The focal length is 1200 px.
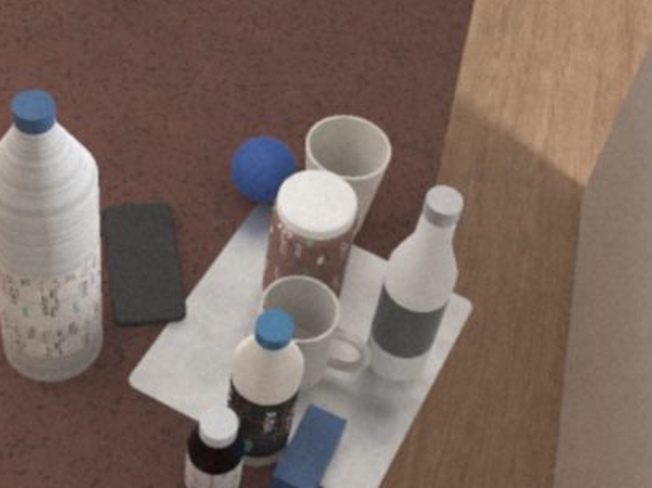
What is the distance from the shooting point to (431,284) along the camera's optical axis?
3.309 ft

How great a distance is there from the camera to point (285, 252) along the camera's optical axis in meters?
1.076

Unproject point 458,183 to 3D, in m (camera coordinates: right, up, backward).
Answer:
(0.253, 0.116, -2.270)

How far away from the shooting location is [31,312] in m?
0.993

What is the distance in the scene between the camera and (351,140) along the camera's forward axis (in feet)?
3.899

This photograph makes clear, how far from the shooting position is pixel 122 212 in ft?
3.915

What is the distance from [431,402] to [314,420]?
36.99 inches

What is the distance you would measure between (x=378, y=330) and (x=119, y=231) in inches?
11.12

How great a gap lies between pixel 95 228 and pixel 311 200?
202 millimetres

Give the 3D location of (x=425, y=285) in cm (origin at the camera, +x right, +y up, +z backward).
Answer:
(8.4, -3.5, -100.9)

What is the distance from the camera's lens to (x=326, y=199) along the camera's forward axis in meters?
1.065

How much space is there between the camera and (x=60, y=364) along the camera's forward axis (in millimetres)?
1059

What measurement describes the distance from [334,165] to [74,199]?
1.214ft

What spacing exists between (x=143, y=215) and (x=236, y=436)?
313mm

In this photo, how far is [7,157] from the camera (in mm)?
882

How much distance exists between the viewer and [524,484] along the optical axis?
1901 millimetres

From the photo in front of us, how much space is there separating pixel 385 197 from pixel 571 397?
81.0 cm

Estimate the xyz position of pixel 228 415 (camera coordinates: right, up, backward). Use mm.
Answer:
(-77, -136, -956)
